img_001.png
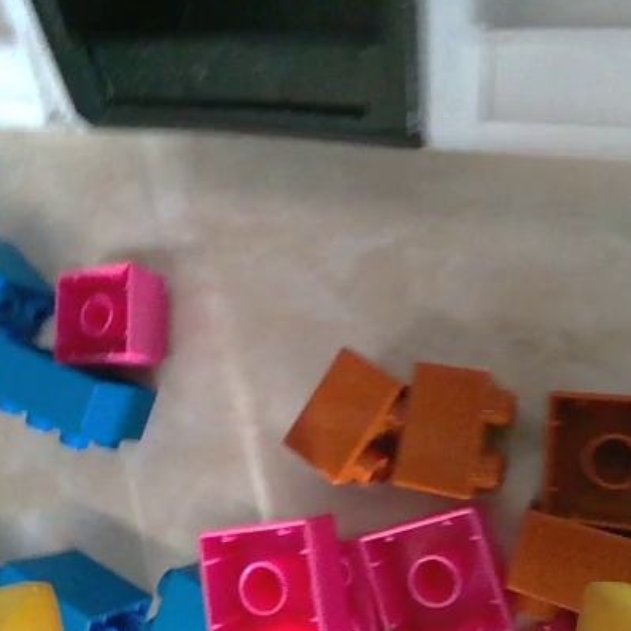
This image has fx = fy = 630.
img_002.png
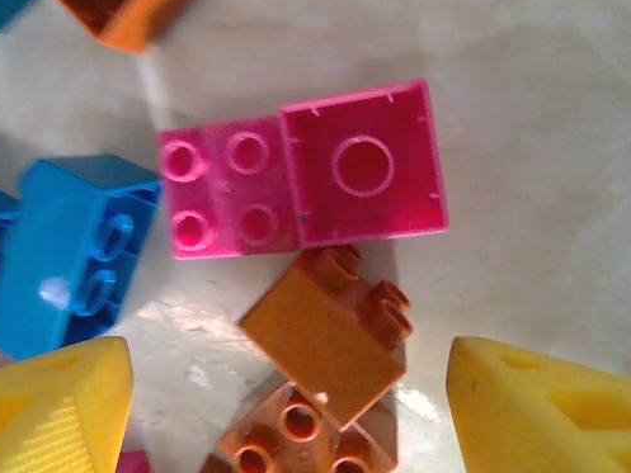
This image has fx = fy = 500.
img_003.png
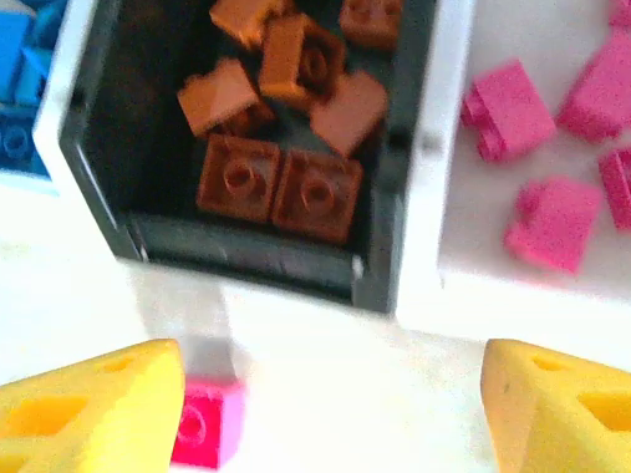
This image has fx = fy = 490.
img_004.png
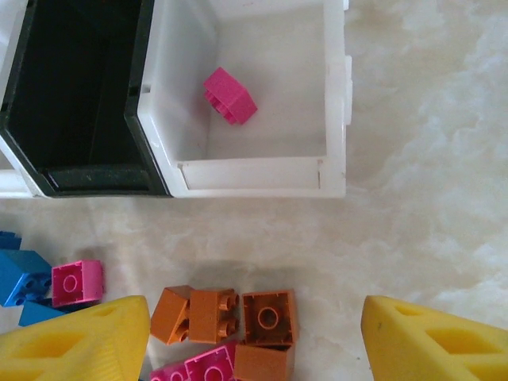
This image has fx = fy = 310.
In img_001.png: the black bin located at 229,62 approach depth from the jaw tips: 14 centimetres.
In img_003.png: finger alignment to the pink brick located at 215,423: 5 centimetres left, 10 centimetres down.
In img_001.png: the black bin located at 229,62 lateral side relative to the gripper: Left.
